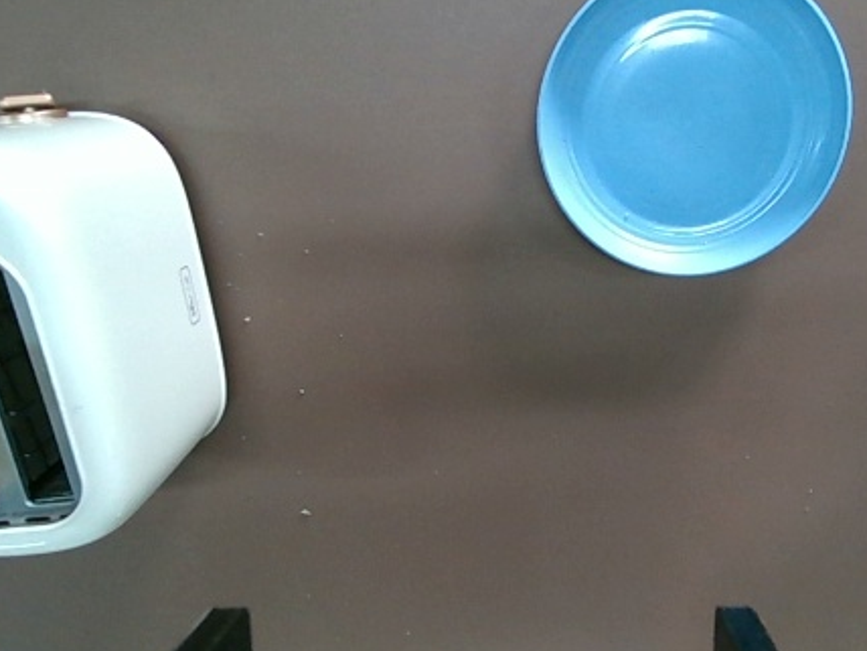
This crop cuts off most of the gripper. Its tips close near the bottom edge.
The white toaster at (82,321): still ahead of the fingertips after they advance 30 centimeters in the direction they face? no
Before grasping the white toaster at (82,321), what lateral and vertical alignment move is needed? left by 21.7 centimeters, up by 4.5 centimeters
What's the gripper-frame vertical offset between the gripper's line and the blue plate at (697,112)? up by 17.1 centimeters
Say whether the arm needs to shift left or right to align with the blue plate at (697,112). right
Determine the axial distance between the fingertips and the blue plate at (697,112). 36.2 centimeters
